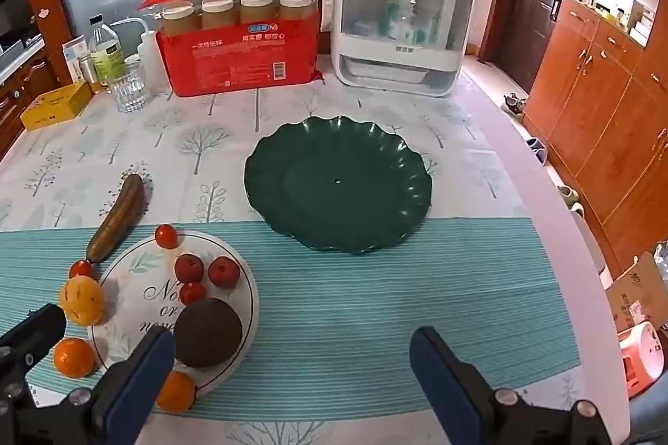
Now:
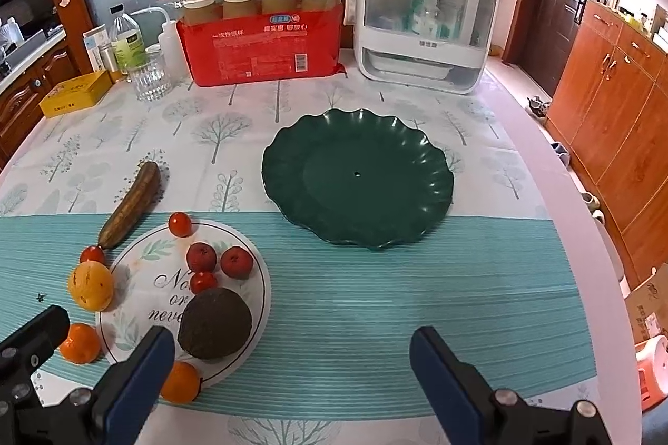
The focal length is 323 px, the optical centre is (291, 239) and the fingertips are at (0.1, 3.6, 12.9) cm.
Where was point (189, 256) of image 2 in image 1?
[177, 267]
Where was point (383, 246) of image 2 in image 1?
[365, 251]
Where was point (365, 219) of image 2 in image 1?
[346, 225]
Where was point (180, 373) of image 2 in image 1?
[175, 382]
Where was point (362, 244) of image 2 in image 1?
[345, 249]
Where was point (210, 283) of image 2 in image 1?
[199, 293]
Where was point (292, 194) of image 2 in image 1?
[275, 202]
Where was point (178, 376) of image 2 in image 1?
[173, 385]
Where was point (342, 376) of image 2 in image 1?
[331, 378]
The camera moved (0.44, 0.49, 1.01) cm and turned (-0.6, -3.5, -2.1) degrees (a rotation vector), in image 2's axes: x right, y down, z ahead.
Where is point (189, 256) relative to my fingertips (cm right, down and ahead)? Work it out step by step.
In image 1: (177, 267)
Lens distortion: small
Corrected for the turn = (177, 267) rotated by (0.6, 3.5, 2.1) degrees = (198, 259)
Shift in x = 198 − 189 = 9 px, too small to triangulate
Depth by eye ≈ 32.6 cm
Right of the camera ≈ -10.7 cm
Down from the camera ≈ 1.8 cm
Offset = (right, down, depth) − fingertips = (-10.7, 1.8, 32.6) − (0.1, 3.6, 12.9) = (-10.8, -1.8, 19.7) cm
Between the fingers? no
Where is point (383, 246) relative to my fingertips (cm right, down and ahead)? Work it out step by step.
In image 1: (365, 251)
Lens distortion: small
Corrected for the turn = (365, 251) rotated by (0.6, 3.5, 2.1) degrees = (386, 251)
Shift in y = 251 − 246 = 5 px, too small to triangulate
Depth by eye ≈ 32.1 cm
Right of the camera ≈ 9.4 cm
Down from the camera ≈ 0.7 cm
Offset = (right, down, depth) − fingertips = (9.4, 0.7, 32.1) − (0.1, 3.6, 12.9) = (9.3, -2.9, 19.2) cm
Between the fingers? no
